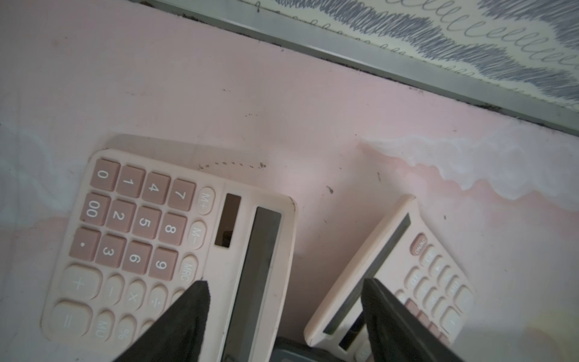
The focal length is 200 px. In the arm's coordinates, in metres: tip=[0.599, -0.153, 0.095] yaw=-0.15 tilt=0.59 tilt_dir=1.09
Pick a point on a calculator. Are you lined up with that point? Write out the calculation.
Calculator: pixel (169, 239)
Going straight down, the gripper lands at: (275, 267)
Offset right in the picture ≈ -0.067 m
Offset up in the picture ≈ 0.015 m
Picture right, in the arm's axes = (cos(yaw), sin(yaw)) = (cos(-0.15), sin(-0.15)) = (0.989, -0.149)
Picture up, in the arm's axes = (-sin(yaw), cos(yaw)) = (0.149, 0.989)
Move = offset right × picture right + offset up × picture up = -0.067 × (0.989, -0.149) + 0.015 × (0.149, 0.989) = (-0.064, 0.025) m
Target = tip + move = (0.599, -0.153) + (-0.064, 0.025) = (0.535, -0.128) m
Length of the move = √((-0.064)² + 0.025²) = 0.069 m
Lined up (within 0.02 m)? 0.069 ≥ 0.02, so no
